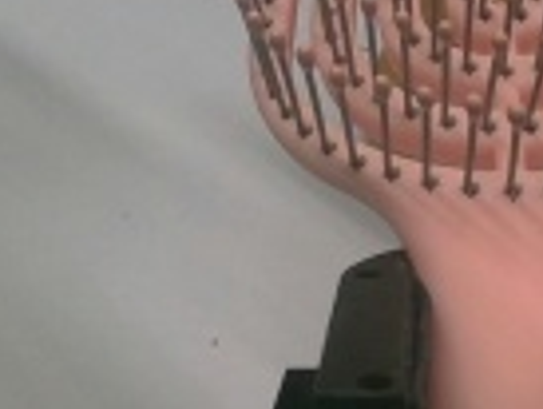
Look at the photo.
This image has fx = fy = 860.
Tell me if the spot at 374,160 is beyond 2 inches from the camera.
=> Yes
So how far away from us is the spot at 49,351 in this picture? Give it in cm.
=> 24
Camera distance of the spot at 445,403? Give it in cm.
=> 9
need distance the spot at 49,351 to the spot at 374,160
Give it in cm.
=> 16
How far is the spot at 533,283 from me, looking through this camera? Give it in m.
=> 0.09
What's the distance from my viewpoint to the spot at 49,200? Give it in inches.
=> 11
